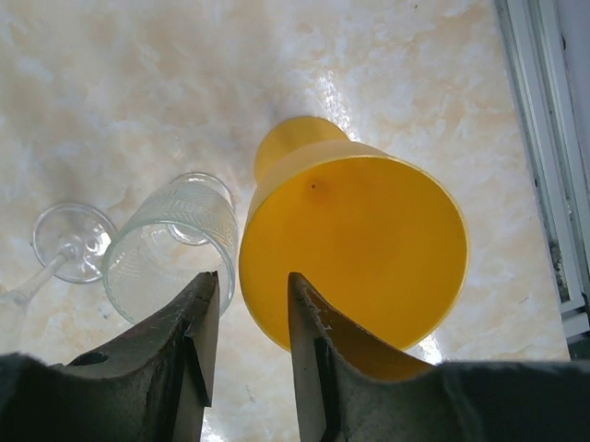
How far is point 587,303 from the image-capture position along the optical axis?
387 mm

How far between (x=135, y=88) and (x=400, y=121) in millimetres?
189

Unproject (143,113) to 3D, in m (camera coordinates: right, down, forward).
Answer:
(-0.108, -0.076, 0.274)

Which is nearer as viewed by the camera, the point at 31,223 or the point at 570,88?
the point at 31,223

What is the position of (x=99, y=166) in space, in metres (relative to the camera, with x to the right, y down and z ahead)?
(-0.146, -0.041, 0.284)

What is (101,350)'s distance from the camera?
0.074 meters

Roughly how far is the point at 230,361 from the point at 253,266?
237mm

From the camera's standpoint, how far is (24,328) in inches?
12.75

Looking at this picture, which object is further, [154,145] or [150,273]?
[154,145]

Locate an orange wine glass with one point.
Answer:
(354, 244)

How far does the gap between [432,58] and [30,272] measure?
347 millimetres

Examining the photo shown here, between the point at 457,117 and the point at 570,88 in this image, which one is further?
the point at 570,88

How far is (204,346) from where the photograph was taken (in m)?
0.105

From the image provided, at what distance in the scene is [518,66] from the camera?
303 millimetres

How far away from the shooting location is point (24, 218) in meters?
0.292

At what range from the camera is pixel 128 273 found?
0.205 meters

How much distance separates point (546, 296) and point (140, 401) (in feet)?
1.276

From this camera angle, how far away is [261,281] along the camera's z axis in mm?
153
